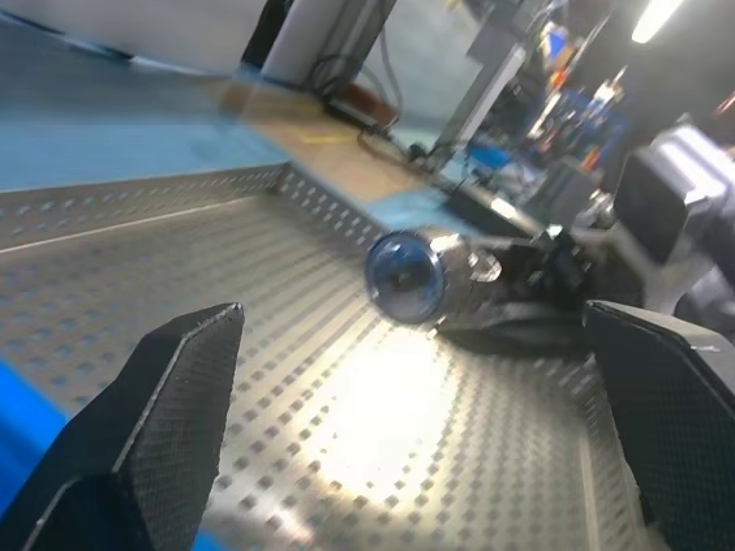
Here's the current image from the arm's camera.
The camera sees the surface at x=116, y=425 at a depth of six centimetres.
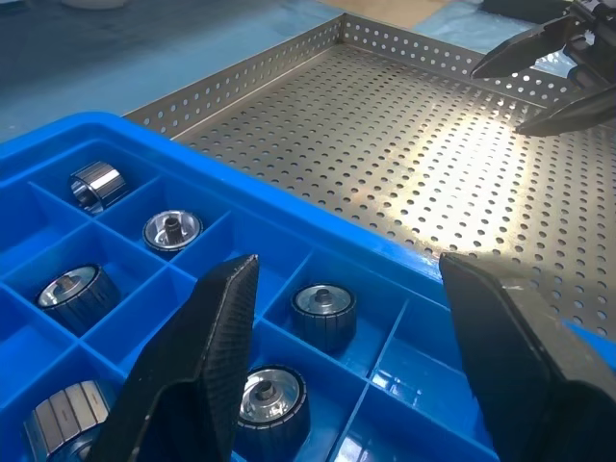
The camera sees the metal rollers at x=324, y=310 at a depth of nineteen centimetres.
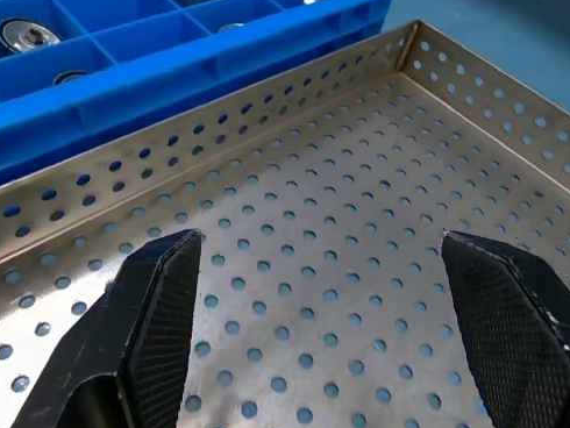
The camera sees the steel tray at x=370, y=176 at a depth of twenty-six centimetres.
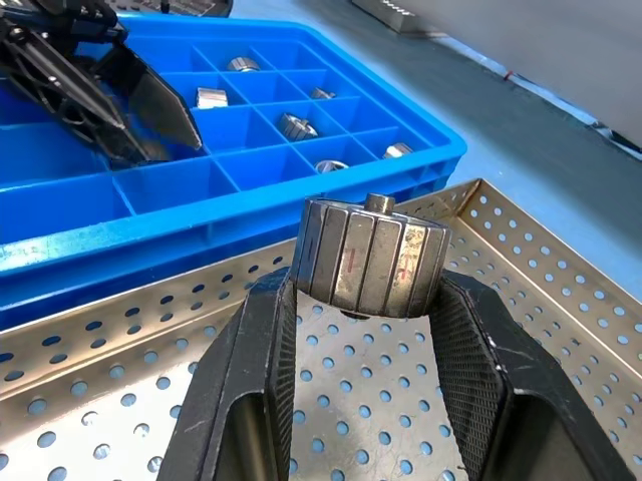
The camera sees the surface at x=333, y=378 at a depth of nineteen centimetres.
